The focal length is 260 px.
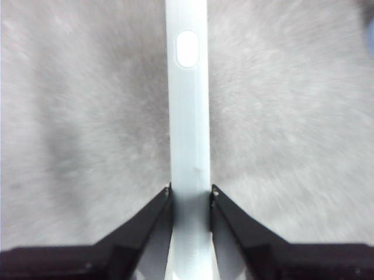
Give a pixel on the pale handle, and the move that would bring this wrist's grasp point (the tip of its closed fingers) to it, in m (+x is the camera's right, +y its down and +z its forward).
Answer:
(188, 116), offset (-0.001, -0.037, -0.016)

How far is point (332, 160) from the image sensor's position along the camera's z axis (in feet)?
0.761

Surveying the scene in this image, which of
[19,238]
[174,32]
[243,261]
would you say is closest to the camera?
[243,261]

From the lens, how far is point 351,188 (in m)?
0.230

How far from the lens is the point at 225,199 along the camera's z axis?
4.44 inches

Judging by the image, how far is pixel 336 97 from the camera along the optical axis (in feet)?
0.788

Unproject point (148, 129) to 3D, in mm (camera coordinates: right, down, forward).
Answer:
(-37, -10, 225)

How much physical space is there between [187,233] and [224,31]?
190mm

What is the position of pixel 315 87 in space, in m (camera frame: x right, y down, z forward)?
(0.112, -0.048, 0.240)

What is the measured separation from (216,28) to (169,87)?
0.491ft

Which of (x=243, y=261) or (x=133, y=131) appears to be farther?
(x=133, y=131)

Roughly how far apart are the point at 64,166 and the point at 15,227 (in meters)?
0.059

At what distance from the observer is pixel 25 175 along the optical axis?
213mm

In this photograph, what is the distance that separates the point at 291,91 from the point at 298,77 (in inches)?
0.59

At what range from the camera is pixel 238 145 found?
0.228 metres

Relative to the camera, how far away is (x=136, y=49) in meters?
0.234

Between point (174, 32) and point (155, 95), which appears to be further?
point (155, 95)

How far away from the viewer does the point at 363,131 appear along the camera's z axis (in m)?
0.237
